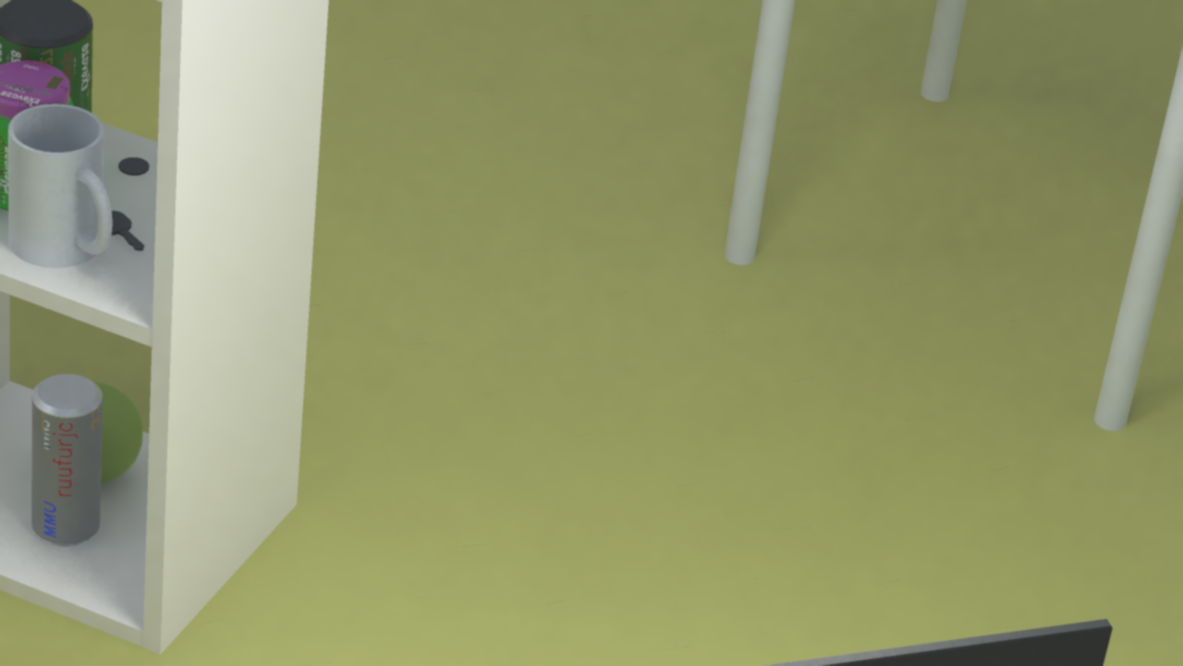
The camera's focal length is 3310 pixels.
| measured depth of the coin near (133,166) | 2.51 m |
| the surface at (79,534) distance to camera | 2.57 m |
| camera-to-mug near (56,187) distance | 2.35 m |
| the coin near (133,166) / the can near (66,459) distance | 0.23 m |
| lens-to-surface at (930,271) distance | 3.04 m |
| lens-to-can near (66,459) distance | 2.52 m |
